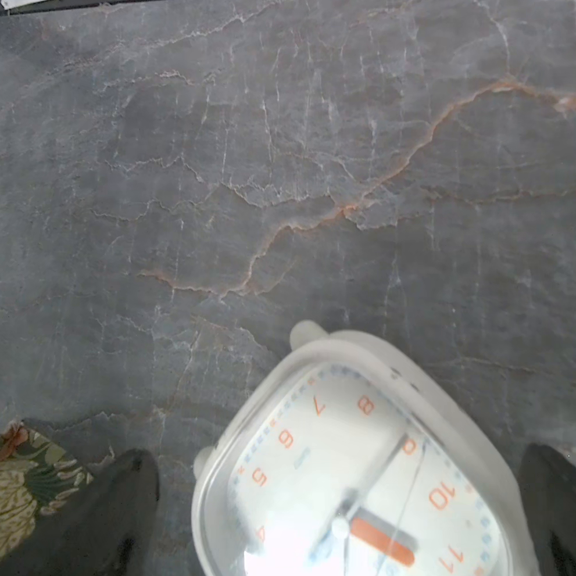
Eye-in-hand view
1. How far from the tips of my gripper is the white alarm clock @ [352, 487]?
3.2 cm.
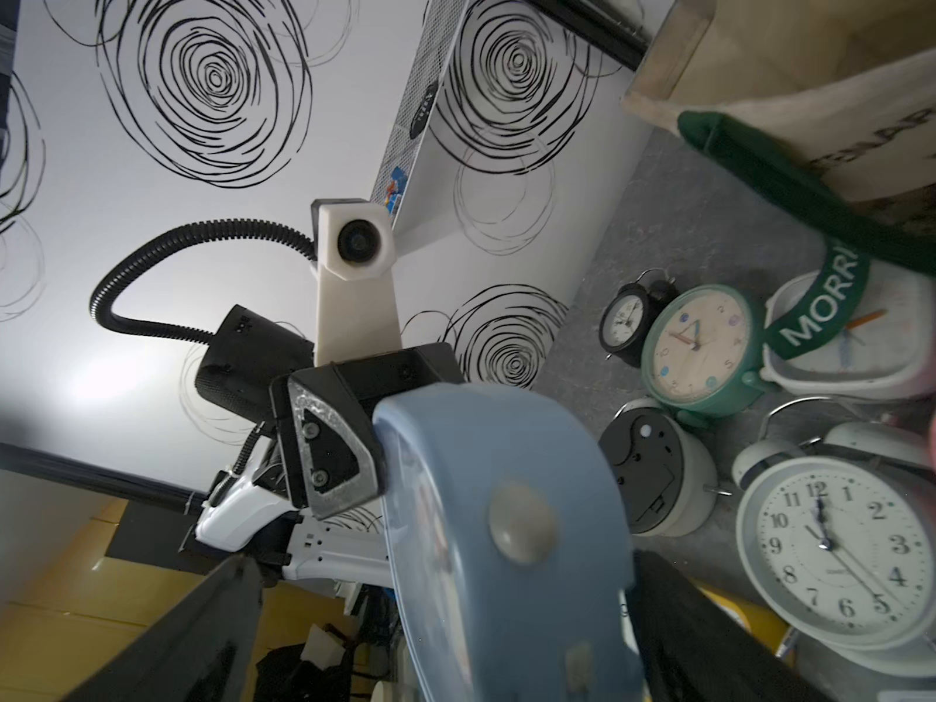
2. How far from the tips of my gripper is the white clock @ [864, 353]?
34.0 cm.
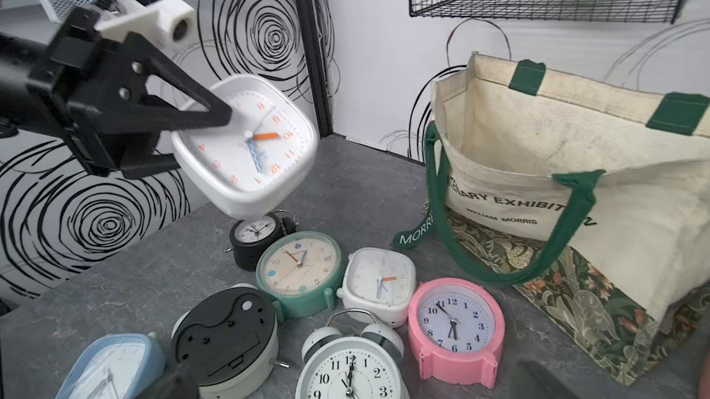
3. How far from the tips of my gripper is the pink clock @ [455, 331]?
31.7 cm.
